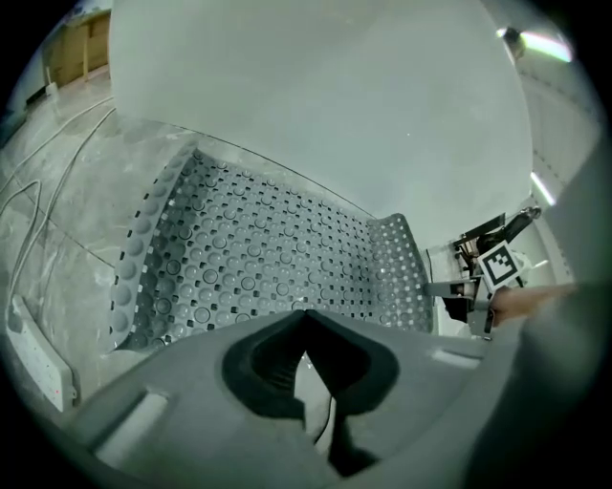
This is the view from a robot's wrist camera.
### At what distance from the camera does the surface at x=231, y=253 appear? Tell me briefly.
About 9.2 inches from the camera.

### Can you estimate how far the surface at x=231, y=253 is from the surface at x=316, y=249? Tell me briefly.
Roughly 6.9 inches.

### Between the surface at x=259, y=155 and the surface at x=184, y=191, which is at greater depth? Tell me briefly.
The surface at x=259, y=155 sits farther back.

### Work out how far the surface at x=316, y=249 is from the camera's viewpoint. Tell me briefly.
It's roughly 12.6 inches from the lens.

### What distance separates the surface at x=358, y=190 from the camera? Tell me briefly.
I'd say 17.3 inches.

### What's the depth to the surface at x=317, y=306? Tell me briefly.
10.6 inches from the camera.

